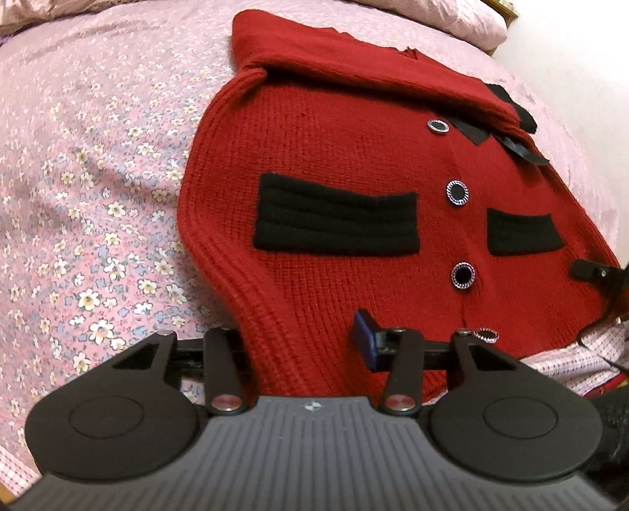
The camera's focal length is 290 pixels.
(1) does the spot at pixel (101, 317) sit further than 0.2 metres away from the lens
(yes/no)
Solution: No.
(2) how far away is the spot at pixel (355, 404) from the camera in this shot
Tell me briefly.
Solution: 0.060 metres or so.
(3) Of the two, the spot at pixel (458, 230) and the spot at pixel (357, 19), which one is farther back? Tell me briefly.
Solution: Probably the spot at pixel (357, 19).
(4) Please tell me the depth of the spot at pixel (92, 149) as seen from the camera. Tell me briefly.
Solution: Around 0.146 metres.
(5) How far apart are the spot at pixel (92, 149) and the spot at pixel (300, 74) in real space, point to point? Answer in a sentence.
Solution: It comes to 0.173 metres.
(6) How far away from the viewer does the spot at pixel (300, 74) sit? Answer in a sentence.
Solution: I'd estimate 0.217 metres.
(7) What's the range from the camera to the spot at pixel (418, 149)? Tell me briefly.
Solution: Roughly 0.221 metres.
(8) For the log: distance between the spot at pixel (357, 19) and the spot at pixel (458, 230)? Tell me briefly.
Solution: Approximately 0.520 metres.
